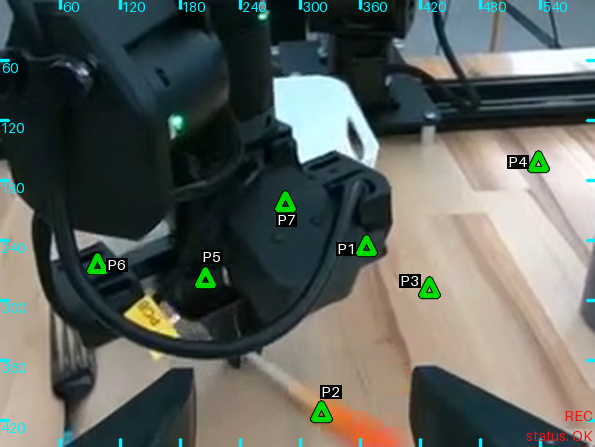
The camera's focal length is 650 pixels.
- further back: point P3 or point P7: point P3
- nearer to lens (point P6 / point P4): point P6
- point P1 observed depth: 27 cm
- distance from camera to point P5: 29 cm
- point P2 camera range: 34 cm
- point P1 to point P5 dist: 7 cm
